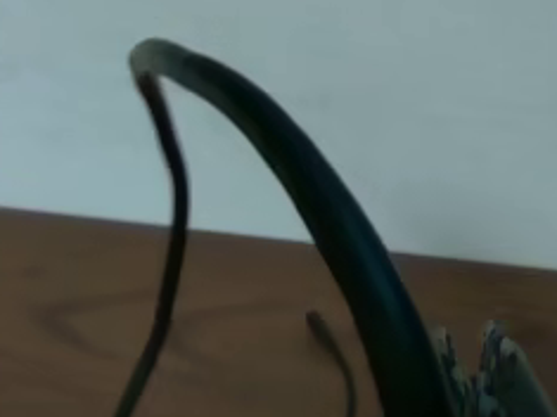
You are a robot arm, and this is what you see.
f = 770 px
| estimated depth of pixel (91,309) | 62.3 centimeters |
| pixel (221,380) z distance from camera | 56.7 centimeters |
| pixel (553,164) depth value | 55.4 centimeters |
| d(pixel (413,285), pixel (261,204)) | 14.0 centimeters |
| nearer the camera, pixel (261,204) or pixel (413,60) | Pixel (413,60) |
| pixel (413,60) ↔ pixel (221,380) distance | 25.9 centimeters |
